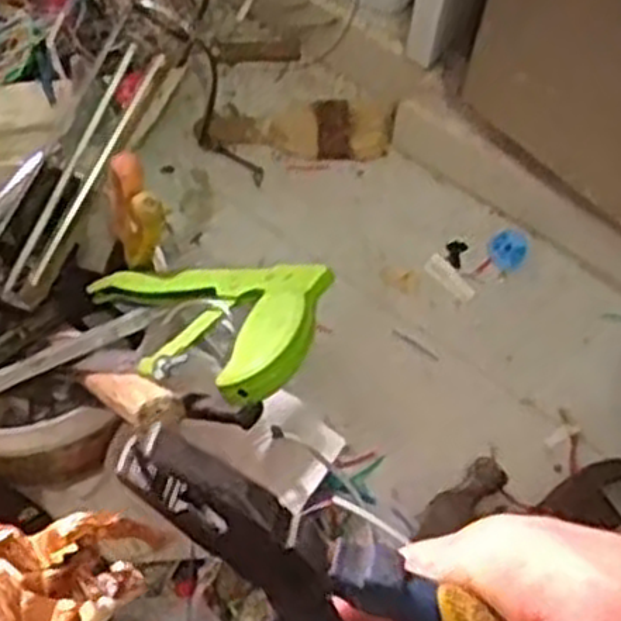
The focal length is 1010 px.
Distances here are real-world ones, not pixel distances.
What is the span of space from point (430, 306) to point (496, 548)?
608 mm

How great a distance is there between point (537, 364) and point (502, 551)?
610mm

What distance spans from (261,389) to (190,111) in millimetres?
528

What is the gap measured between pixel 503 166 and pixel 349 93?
7.22 inches

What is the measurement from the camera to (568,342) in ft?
3.001

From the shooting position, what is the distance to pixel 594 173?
0.802 metres

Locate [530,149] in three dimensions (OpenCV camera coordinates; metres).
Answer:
(0.174, -0.127, 0.852)

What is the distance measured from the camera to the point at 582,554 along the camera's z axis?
305mm

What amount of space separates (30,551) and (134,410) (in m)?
0.251

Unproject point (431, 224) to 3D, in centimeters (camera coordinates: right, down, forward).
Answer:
(10.9, -7.7, 95.5)

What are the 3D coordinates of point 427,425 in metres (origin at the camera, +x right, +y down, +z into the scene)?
(0.100, 0.100, 0.883)

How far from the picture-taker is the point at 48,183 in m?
0.762

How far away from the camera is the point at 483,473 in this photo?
2.673 ft

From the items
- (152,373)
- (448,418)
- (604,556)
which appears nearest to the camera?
(604,556)

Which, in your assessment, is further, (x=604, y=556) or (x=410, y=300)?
(x=410, y=300)

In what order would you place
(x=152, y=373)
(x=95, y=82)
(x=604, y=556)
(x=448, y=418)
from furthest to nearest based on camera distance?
(x=448, y=418)
(x=95, y=82)
(x=152, y=373)
(x=604, y=556)

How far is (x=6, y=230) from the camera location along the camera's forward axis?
2.470ft

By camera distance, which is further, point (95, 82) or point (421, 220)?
point (421, 220)

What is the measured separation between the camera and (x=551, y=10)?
2.406 feet

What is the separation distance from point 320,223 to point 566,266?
222 millimetres

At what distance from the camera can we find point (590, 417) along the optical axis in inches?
34.65

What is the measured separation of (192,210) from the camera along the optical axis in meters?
0.944

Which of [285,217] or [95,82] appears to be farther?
[285,217]
